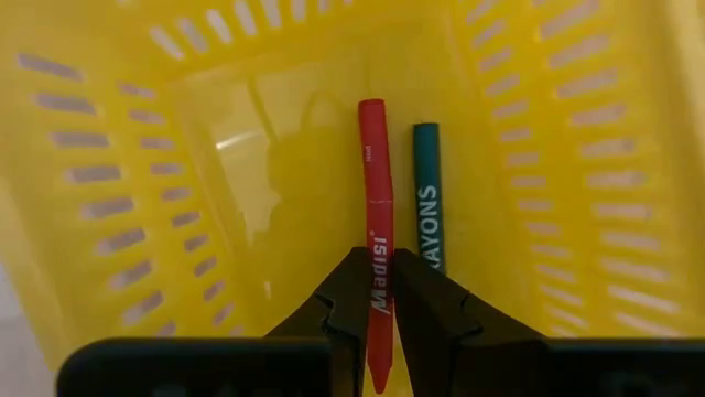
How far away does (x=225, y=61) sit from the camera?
4.04 inches

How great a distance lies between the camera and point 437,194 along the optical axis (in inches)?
3.97

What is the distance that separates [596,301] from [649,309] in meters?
0.013

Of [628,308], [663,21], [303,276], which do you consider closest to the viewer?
[663,21]

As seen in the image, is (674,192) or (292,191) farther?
(292,191)

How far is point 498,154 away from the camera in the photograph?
10.7 centimetres

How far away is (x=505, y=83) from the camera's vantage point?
98 mm

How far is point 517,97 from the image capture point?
96 millimetres

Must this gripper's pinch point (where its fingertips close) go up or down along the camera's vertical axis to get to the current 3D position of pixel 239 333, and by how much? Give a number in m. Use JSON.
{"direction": "down", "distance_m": 0.019}

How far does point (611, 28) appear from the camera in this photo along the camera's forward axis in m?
0.067

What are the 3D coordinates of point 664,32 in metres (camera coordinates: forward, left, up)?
(0.061, -0.053, 0.029)

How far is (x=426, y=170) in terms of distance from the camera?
10.0 cm

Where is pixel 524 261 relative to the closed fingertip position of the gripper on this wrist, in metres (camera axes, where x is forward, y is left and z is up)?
(0.002, -0.043, 0.000)

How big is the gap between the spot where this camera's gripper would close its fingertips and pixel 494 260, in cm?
3.4

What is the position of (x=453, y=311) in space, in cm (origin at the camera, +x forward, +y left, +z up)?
(6.8, -1.9, -2.1)

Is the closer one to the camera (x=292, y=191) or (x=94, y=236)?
(x=94, y=236)

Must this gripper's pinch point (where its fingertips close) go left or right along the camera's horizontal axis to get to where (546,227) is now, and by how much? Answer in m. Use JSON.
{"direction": "right", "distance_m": 0.044}

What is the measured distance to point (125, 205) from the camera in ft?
0.245

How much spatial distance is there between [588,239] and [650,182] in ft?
0.074

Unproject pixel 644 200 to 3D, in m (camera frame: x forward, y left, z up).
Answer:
(0.072, -0.060, 0.000)

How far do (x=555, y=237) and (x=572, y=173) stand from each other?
0.020 metres

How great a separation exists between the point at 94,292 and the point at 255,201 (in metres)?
0.051

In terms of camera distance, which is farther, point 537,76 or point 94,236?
point 537,76

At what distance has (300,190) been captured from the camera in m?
0.107

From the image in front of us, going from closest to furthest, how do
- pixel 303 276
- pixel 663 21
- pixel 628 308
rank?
pixel 663 21 → pixel 628 308 → pixel 303 276

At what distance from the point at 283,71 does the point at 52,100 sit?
57mm

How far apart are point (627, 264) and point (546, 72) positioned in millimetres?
48
